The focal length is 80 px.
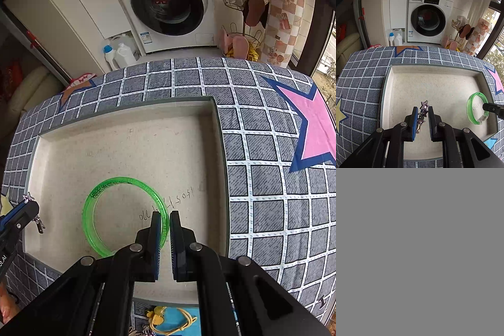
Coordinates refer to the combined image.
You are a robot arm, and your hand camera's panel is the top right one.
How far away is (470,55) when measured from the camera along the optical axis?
833mm

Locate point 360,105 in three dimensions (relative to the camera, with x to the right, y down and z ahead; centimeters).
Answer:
(-15.5, 5.3, 16.0)

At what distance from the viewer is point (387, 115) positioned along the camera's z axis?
0.15 meters

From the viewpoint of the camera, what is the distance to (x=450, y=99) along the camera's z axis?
0.18m

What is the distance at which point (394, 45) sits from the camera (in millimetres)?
1068

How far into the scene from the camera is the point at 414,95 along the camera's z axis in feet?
0.60

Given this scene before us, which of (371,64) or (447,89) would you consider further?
(371,64)

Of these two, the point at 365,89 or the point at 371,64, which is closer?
the point at 365,89

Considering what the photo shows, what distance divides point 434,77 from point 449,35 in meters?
1.21

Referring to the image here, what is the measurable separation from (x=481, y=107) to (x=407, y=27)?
127.7 centimetres

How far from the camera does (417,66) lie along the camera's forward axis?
0.20 m

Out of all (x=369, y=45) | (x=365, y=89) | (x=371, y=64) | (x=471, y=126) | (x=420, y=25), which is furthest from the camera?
(x=420, y=25)

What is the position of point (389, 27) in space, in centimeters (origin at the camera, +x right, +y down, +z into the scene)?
(-46.0, -85.8, 91.8)

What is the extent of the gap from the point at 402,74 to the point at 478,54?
120.4 cm

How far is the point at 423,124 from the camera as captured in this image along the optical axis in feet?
0.49

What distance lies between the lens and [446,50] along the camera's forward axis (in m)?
0.29

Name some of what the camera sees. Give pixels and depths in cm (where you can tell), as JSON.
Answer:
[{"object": "shoe rack", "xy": [456, 37], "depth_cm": 98.9}, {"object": "shallow tray", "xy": [448, 92], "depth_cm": 19.4}, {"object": "washing machine", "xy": [428, 20], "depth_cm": 81.3}, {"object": "bangle", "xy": [469, 107]}, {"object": "purple star hair clip", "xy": [424, 107], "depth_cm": 11.7}]

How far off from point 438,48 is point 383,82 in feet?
0.78
